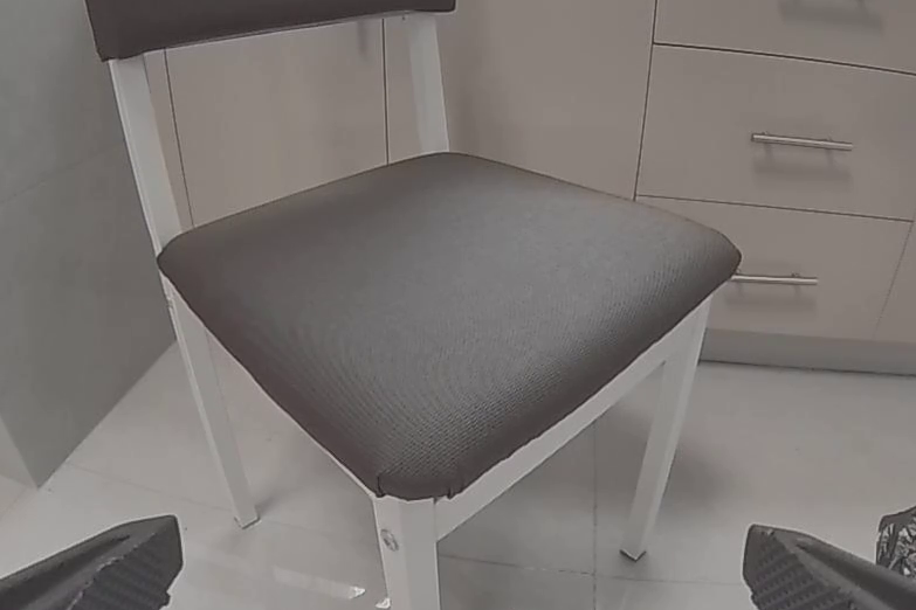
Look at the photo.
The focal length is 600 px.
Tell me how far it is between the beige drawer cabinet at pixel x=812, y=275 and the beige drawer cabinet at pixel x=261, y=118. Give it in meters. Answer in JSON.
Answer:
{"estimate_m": 0.917}
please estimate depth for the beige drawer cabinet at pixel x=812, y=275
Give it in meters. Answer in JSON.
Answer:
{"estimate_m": 0.874}
